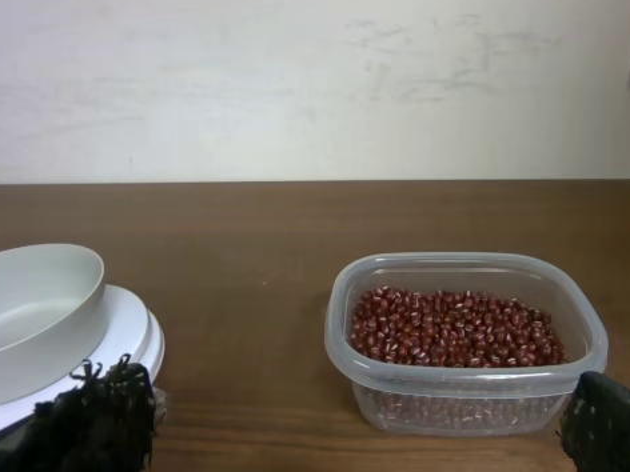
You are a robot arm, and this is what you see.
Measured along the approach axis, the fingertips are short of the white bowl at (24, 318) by 18.7 centimeters.
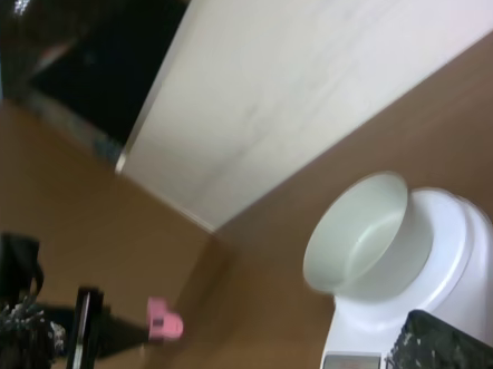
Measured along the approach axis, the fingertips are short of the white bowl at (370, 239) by 24.1 centimeters.
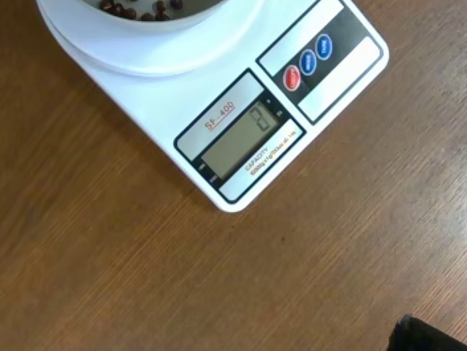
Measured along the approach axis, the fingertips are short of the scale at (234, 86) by 19.9 centimeters.
